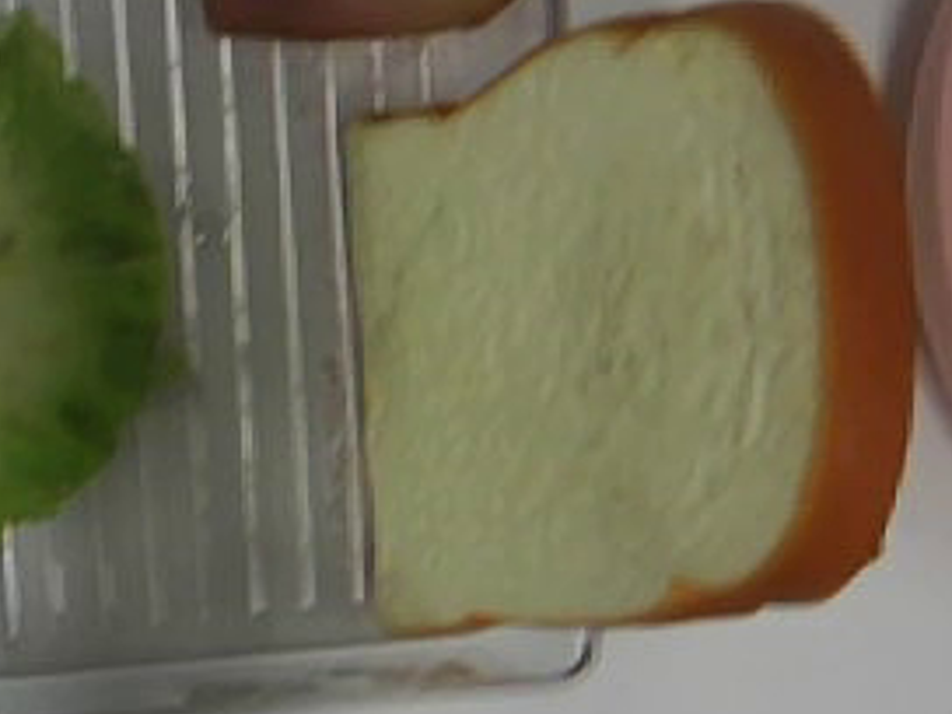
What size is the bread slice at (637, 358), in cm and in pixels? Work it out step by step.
Actual size ≈ 10.0 cm
Endpoints: (615, 22), (654, 616)
Size in pixels = sqrt((654 - 615)^2 + (616 - 22)^2) = 595 px
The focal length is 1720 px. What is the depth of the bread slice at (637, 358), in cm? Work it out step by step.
Depth = focal length * actual size / size in pixels = 1720 * 10.0 / 595 = 28.9 cm
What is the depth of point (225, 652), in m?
0.38
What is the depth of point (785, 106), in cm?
25.9
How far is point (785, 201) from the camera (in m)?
0.26
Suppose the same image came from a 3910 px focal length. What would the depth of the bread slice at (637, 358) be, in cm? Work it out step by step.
Depth = focal length * actual size / size in pixels = 3910 * 10.0 / 595 = 65.7 cm
